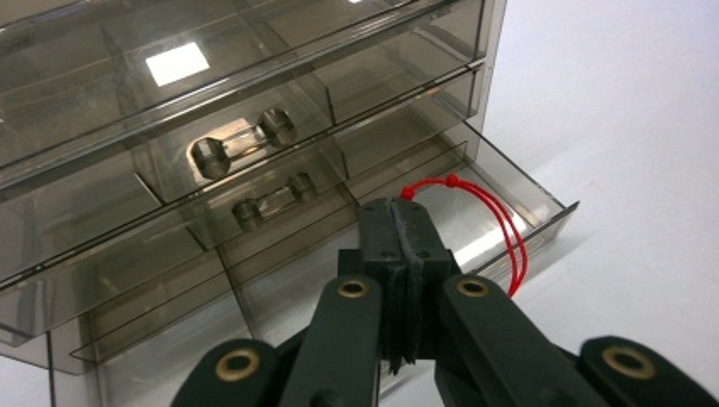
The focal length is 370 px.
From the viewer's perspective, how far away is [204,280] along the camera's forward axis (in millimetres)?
193

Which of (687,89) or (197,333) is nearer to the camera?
(197,333)

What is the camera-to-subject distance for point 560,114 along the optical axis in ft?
0.80

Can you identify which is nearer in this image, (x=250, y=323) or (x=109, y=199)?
(x=109, y=199)

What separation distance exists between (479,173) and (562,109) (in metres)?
0.09

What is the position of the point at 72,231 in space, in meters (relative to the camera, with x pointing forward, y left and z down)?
(0.124, 0.098, 0.009)

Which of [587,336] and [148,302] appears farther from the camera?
[148,302]

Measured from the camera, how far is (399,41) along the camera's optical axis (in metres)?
0.14

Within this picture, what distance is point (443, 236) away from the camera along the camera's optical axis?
0.20 meters

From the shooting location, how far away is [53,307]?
0.464ft

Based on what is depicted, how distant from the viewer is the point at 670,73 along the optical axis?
25.9cm

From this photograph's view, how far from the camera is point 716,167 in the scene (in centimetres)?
20.6

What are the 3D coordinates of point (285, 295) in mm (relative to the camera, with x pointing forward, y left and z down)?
(185, 37, 46)

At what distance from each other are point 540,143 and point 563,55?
10.6 centimetres

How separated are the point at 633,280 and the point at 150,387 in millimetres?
229

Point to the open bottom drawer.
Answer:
(496, 187)

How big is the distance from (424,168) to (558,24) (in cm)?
20.9

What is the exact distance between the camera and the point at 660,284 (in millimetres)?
170
